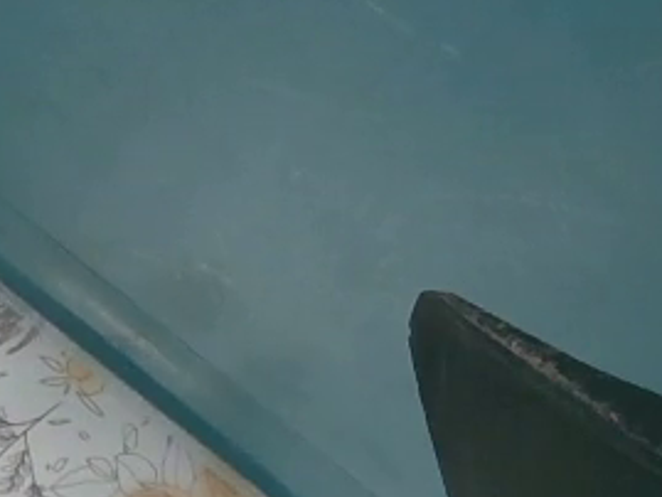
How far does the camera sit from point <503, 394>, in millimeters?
122 mm
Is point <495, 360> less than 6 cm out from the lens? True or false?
false
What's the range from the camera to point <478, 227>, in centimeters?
24.6 cm
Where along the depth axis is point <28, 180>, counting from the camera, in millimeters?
216 mm
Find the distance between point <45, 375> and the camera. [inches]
14.3 in
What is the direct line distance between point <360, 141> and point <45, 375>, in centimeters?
18.5 cm
